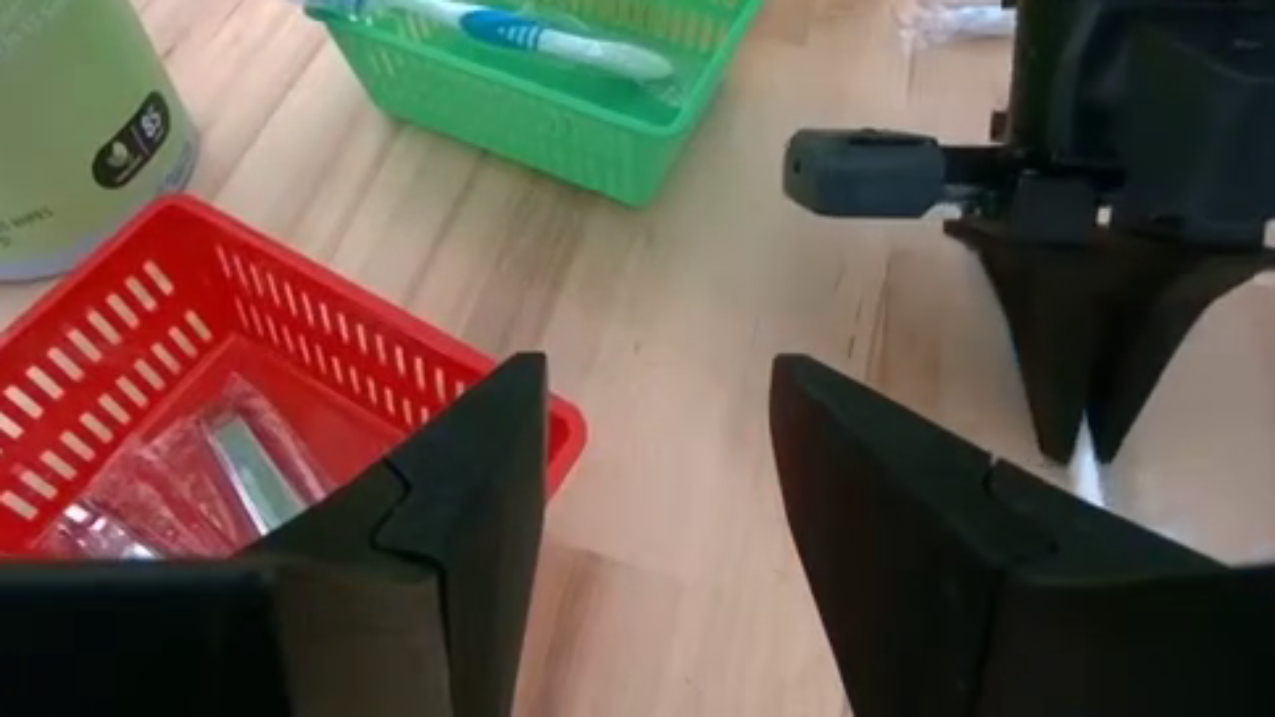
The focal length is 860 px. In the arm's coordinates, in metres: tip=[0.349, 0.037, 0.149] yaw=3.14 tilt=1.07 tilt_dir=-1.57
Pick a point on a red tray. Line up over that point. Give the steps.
Red tray: at (198, 415)
Spot straight below the gripper: (627, 706)
Gap right in the image ≈ -0.134 m
Gap up in the image ≈ 0.081 m
Image right, in the arm's axes = (cos(yaw), sin(yaw)) = (cos(3.14), sin(3.14)) = (-1.000, 0.002)
Image up, in the arm's axes = (-sin(yaw), cos(yaw)) = (-0.002, -1.000)
Move = gap right × image right + gap up × image up = -0.134 × (-1.000, 0.002) + 0.081 × (-0.002, -1.000) = (0.134, -0.081) m
Goal = tip + move = (0.349, 0.037) + (0.134, -0.081) = (0.483, -0.044) m
Length of the move = √(0.134² + (-0.081)²) = 0.157 m
Lined up before the move (within 0.02 m)? 0.157 ≥ 0.02, so no
